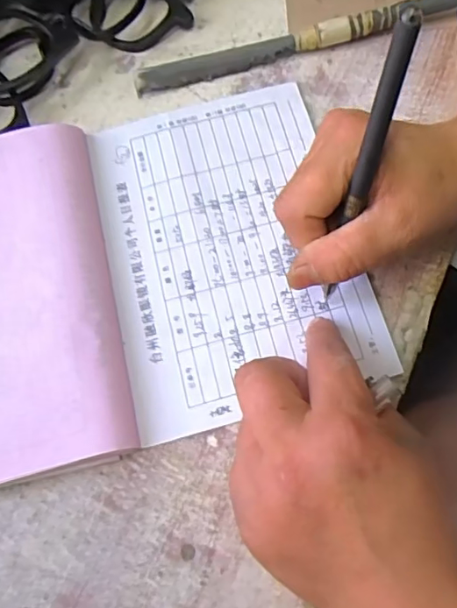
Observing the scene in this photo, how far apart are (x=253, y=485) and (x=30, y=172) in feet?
0.69

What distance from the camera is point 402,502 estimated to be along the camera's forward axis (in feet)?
0.60

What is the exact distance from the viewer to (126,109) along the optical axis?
0.34 meters

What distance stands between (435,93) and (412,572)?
263 millimetres

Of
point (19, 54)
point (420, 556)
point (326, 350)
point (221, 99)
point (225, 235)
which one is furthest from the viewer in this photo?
point (19, 54)

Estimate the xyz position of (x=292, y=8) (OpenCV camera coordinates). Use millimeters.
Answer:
(44, -189, 354)

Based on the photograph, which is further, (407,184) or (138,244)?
(138,244)

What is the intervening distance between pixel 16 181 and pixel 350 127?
18.6 centimetres

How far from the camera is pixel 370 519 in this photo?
0.18 m

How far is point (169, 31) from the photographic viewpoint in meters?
0.36

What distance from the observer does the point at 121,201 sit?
1.026 feet

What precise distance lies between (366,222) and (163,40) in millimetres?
212

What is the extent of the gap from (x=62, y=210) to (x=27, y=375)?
0.09m

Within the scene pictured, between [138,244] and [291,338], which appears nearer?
[291,338]

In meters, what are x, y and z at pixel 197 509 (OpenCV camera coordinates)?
(-0.013, 0.093, 0.241)

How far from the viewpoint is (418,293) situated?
26.4 centimetres

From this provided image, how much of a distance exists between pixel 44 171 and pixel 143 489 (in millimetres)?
178

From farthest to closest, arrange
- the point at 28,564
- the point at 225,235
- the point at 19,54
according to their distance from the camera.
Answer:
the point at 19,54 → the point at 225,235 → the point at 28,564

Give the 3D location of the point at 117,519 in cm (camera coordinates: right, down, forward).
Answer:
(-4.9, 9.8, 24.6)

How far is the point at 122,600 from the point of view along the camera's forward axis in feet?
0.76

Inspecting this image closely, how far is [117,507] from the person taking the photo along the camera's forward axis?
0.25 meters

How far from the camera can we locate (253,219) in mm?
295

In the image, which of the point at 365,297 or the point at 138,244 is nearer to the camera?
the point at 365,297
